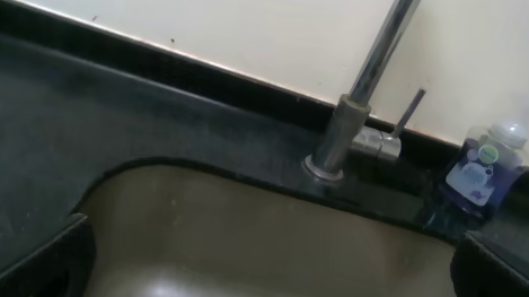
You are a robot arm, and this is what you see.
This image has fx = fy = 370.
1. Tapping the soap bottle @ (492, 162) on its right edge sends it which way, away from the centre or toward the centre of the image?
Toward the centre
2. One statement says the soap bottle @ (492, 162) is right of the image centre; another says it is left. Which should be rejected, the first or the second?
The second
